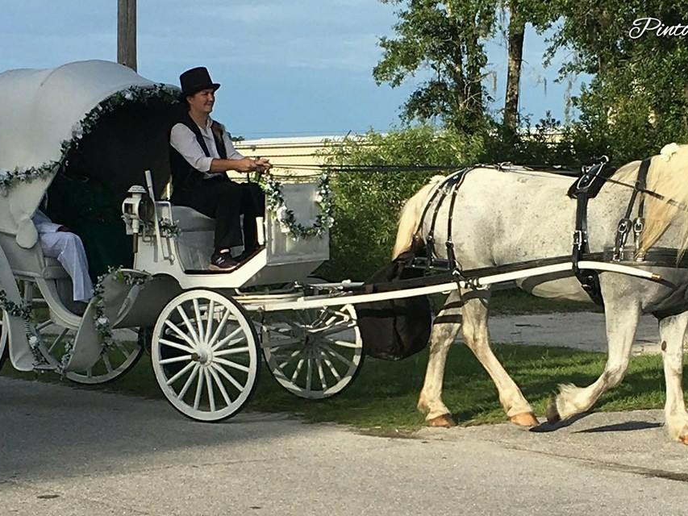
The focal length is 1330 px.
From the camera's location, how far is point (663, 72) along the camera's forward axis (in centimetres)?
2007

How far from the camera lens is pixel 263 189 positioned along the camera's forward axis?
897 centimetres

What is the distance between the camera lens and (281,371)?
33.6 feet

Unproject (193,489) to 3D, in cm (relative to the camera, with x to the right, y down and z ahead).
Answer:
(-76, 118, 674)

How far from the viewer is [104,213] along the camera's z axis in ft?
33.7

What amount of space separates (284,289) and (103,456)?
235 centimetres

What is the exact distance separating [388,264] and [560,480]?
113 inches

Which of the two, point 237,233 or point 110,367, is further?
point 110,367

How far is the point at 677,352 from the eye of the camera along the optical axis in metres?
8.30

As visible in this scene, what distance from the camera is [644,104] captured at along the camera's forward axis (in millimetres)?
21055

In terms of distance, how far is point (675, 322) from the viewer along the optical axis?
832 centimetres

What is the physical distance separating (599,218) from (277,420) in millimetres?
2630

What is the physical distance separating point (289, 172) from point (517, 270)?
20326mm

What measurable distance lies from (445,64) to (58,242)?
2284cm

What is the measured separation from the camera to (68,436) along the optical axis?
27.6 feet

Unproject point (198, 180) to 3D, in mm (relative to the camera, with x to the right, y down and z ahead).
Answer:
(-1059, -565, 9642)

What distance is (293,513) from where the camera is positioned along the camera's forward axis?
20.4ft

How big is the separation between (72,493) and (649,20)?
15.4m

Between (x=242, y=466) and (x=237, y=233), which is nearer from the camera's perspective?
(x=242, y=466)

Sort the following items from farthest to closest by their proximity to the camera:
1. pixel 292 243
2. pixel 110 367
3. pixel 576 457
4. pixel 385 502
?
pixel 110 367 > pixel 292 243 > pixel 576 457 > pixel 385 502

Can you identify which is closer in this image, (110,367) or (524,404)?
(524,404)

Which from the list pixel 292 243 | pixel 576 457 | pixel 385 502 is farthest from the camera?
pixel 292 243

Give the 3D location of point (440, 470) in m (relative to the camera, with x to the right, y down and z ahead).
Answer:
(0.53, 1.17, 7.28)
